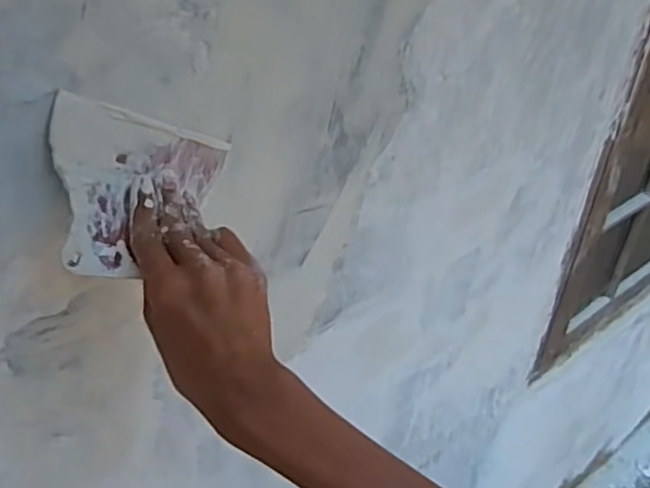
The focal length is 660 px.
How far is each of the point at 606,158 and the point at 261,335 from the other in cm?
67.0

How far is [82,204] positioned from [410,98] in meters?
0.285

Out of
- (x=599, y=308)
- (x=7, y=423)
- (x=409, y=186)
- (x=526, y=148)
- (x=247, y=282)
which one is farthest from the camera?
(x=599, y=308)

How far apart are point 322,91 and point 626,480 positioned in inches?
72.84

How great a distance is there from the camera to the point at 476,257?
0.776 metres

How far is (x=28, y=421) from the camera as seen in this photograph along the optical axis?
0.470 m

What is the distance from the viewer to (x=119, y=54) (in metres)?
0.376

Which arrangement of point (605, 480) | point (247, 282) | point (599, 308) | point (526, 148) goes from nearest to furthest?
point (247, 282)
point (526, 148)
point (599, 308)
point (605, 480)

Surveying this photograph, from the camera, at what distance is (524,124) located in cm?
68.7

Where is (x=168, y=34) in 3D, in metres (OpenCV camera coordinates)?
(-0.092, -0.124, 0.388)

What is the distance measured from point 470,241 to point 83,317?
1.466 ft

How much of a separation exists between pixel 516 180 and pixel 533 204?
0.075m

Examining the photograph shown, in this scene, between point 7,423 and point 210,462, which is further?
point 210,462

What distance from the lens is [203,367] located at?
368mm

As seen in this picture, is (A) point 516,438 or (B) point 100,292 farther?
(A) point 516,438

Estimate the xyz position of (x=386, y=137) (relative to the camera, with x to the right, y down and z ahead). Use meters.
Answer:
(0.052, -0.090, 0.553)

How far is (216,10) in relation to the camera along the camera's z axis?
15.66 inches

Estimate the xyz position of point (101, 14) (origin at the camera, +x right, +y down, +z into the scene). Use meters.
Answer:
(-0.122, -0.125, 0.358)

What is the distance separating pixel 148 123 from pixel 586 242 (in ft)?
2.548

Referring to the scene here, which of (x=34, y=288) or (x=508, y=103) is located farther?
(x=508, y=103)

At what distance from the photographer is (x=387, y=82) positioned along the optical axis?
52.1 centimetres

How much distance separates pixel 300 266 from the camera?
1.866 ft

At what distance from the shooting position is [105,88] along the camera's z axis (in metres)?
0.380
